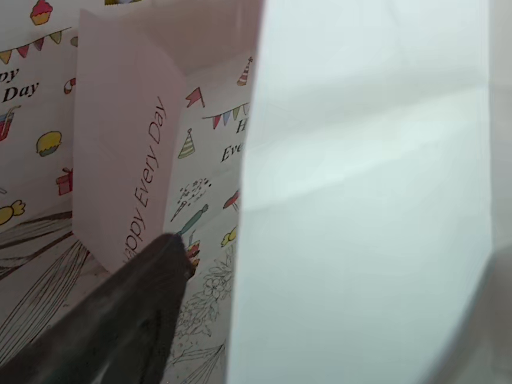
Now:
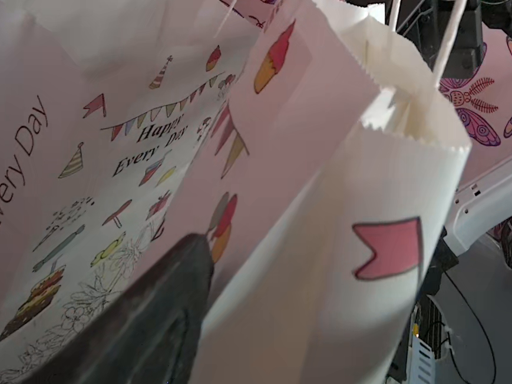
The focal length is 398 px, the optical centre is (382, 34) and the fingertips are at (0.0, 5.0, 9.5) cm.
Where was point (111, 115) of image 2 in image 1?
[209, 106]
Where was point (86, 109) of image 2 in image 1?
[188, 99]
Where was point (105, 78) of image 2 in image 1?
[200, 75]
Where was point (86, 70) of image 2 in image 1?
[185, 70]
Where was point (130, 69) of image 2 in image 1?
[219, 68]
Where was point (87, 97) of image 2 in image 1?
[187, 90]
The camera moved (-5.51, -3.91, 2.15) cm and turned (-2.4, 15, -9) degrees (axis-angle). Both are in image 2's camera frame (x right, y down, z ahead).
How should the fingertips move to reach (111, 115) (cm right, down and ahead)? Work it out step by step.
Match in image 1: (209, 106)
Lens distortion: small
Corrected for the turn = (209, 106) rotated by (2.4, -15, 9) degrees = (57, 58)
Shift in y = 58 - 115 = -57 px
Pixels from centre = 58 - 34 = 24 px
Depth = (focal length * move down - pixels from centre * move ahead) / shift = (398 * (-3.91) - 24 * 2.15) / (-57) = (-1556.18 - 51.6) / (-57) = -1607.78 / (-57) = 28.2 cm
Right of the camera ~ -19.2 cm
Down from the camera ~ 5.4 cm
Offset = (right, down, depth) - fingertips = (-19.2, 5.4, 28.2) - (0.0, 5.0, 9.5) = (-19.2, 0.4, 18.7) cm
Between the fingers? no
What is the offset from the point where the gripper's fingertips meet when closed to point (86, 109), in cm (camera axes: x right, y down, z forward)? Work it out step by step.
Match in image 1: (188, 99)
Lens distortion: small
Corrected for the turn = (188, 99) rotated by (2.4, -15, 9) degrees = (29, 47)
Shift in y = 47 - 109 = -62 px
Pixels from centre = 47 - 34 = 13 px
Depth = (focal length * move down - pixels from centre * move ahead) / shift = (398 * (-3.91) - 13 * 2.15) / (-62) = (-1556.18 - 27.95) / (-62) = -1584.13 / (-62) = 25.6 cm
Right of the camera ~ -19.1 cm
Down from the camera ~ 4.6 cm
Offset = (right, down, depth) - fingertips = (-19.1, 4.6, 25.6) - (0.0, 5.0, 9.5) = (-19.1, -0.4, 16.1) cm
Between the fingers? no
